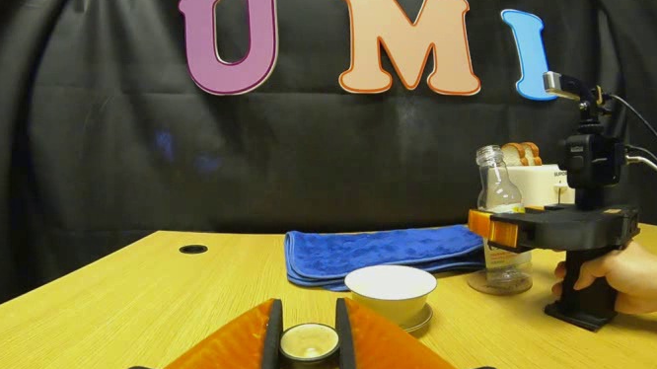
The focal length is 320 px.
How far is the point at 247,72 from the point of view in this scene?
0.588 metres

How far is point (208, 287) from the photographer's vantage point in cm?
36.3

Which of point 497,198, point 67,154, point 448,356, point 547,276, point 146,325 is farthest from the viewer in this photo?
point 67,154

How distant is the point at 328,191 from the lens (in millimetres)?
677

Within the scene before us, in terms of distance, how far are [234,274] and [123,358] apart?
0.244 m

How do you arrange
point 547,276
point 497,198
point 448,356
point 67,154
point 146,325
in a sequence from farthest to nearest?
point 67,154 → point 547,276 → point 497,198 → point 146,325 → point 448,356

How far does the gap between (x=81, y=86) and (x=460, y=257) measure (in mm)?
825

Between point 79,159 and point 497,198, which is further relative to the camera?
point 79,159

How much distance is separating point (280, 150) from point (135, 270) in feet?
1.284

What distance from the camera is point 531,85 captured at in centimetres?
65.1

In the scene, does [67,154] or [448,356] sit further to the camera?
[67,154]

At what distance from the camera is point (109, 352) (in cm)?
18.0

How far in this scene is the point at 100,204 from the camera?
0.569m

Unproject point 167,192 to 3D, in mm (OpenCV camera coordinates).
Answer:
(-359, 26, 640)

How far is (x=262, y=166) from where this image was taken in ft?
2.144

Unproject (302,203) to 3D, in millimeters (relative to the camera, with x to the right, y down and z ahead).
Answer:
(-56, 48, 680)

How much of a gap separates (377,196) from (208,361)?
2.018 feet

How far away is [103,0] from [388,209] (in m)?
0.918

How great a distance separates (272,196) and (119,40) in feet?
1.859

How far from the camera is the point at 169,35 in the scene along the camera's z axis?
1.930ft

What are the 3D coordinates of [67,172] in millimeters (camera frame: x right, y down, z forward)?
(-564, -19, 513)

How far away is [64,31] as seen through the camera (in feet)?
1.495

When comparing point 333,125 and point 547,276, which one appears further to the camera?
point 333,125
